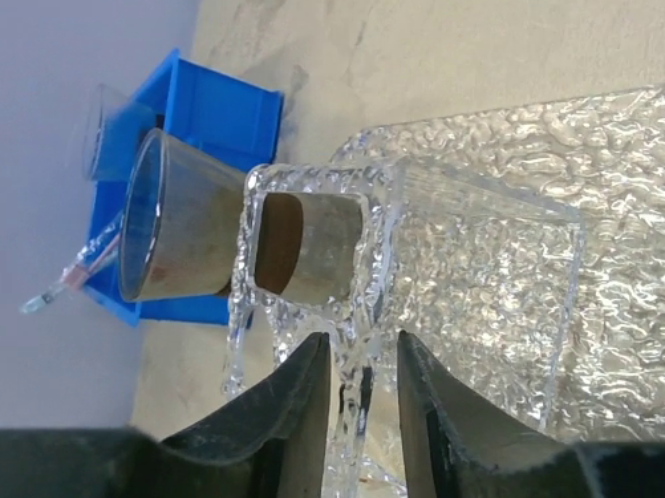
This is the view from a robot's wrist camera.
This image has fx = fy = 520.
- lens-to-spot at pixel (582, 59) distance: 0.188 meters
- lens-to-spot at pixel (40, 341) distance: 0.681 meters
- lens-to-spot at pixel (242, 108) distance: 0.401 meters
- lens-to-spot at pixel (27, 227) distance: 0.666 meters
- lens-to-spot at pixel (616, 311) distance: 0.160 meters
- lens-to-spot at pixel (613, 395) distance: 0.156 meters
